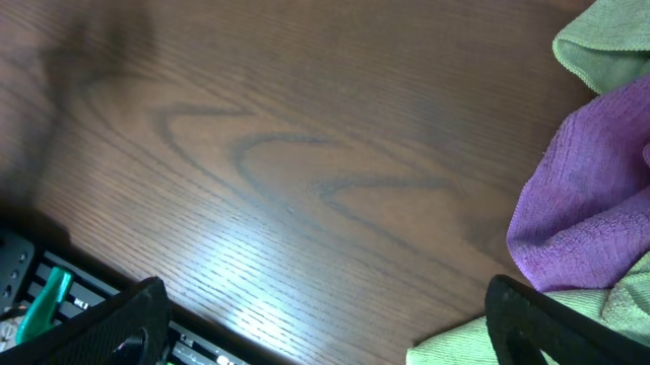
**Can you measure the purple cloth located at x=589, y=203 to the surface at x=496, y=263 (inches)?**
roughly 3 in

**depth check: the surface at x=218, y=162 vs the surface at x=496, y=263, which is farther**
the surface at x=218, y=162

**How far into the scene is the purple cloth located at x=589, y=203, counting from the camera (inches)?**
roughly 10 in

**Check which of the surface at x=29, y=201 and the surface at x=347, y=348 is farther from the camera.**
the surface at x=29, y=201

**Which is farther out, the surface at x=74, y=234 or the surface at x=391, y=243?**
the surface at x=74, y=234

